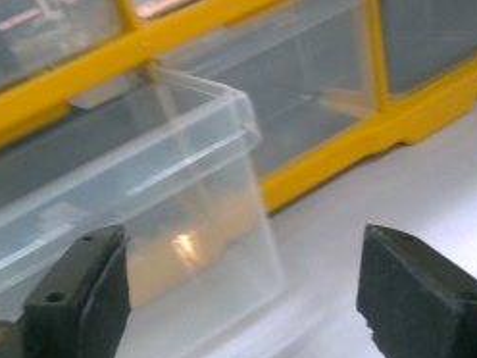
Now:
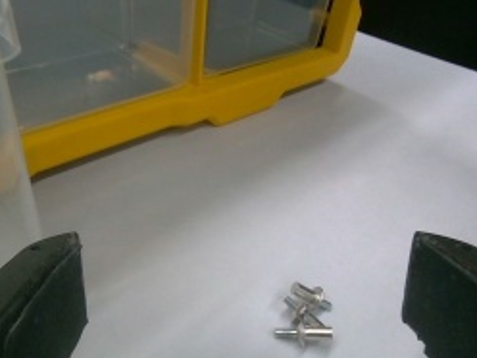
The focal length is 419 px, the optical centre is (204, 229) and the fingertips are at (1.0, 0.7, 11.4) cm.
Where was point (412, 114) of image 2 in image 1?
out of view
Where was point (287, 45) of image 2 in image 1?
out of view
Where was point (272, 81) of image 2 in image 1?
[466, 85]
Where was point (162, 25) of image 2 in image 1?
[341, 68]
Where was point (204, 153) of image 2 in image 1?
[403, 172]
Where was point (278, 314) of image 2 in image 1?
out of view
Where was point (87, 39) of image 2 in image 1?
[279, 102]
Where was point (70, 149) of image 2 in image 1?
[279, 196]
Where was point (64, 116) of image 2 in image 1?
[270, 168]
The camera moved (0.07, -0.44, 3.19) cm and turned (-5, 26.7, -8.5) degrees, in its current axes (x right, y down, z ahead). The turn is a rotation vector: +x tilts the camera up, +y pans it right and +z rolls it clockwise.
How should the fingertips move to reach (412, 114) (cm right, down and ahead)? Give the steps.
In image 1: out of view, so can't triangulate
Depth ~ 28.3 cm
Right of the camera ~ 14.2 cm
Down from the camera ~ -7.8 cm
From the fingertips = (right, down, depth) - fingertips = (14.2, -7.8, 28.3) - (1.0, 0.7, 11.4) = (13.2, -8.5, 16.9) cm
Would the fingertips close on that exact spot? no
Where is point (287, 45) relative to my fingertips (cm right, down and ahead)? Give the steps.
In image 1: out of view, so can't triangulate
Depth ~ 27.8 cm
Right of the camera = (x - centre x) * depth / focal length = (287 - 204) * 27.8 / 419 = 5.5 cm
Down from the camera = (y - centre y) * depth / focal length = (45 - 229) * 27.8 / 419 = -12.2 cm
From the fingertips = (right, down, depth) - fingertips = (5.5, -12.2, 27.8) - (1.0, 0.7, 11.4) = (4.5, -12.9, 16.4) cm
Would the fingertips close on that exact spot? no
